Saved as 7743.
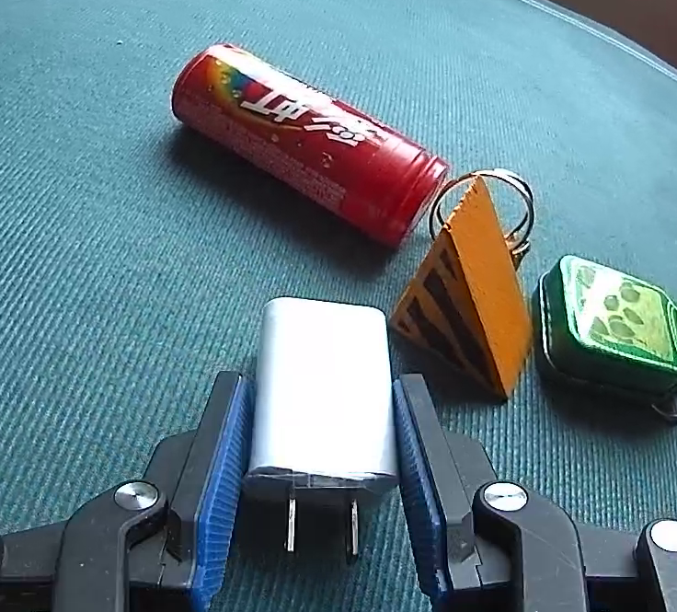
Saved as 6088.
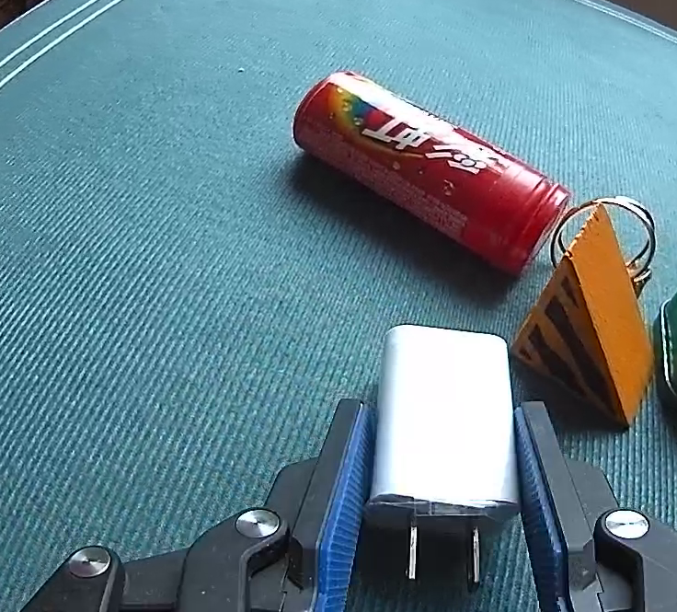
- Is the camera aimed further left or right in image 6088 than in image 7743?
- left
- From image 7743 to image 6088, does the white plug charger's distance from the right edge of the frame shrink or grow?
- shrink
